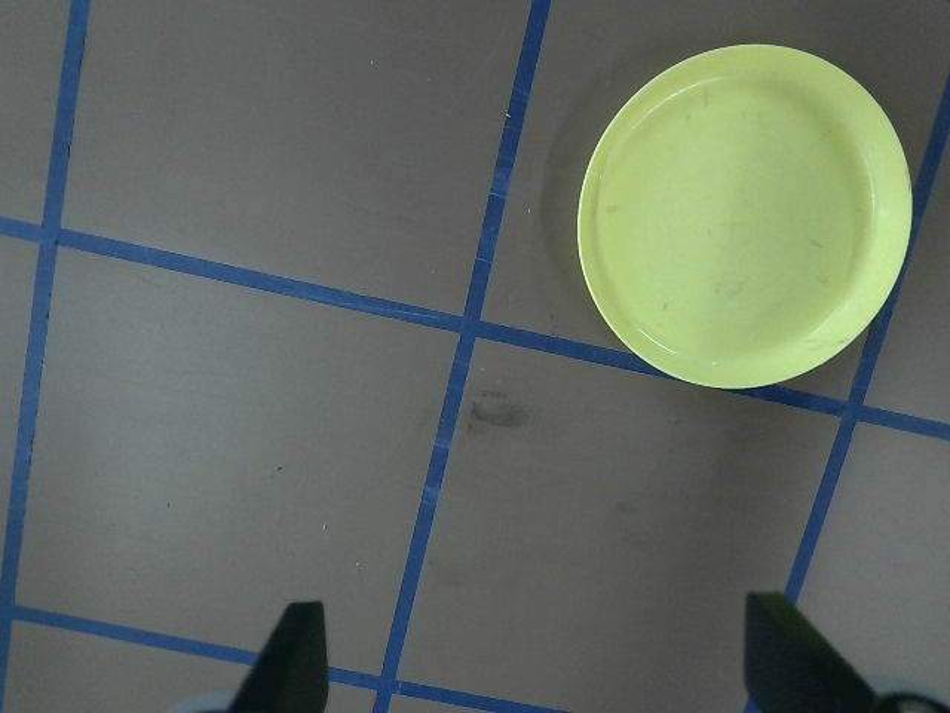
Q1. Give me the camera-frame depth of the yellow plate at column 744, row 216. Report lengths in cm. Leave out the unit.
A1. 39.1

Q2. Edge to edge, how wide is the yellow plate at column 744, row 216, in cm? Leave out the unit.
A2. 18.4

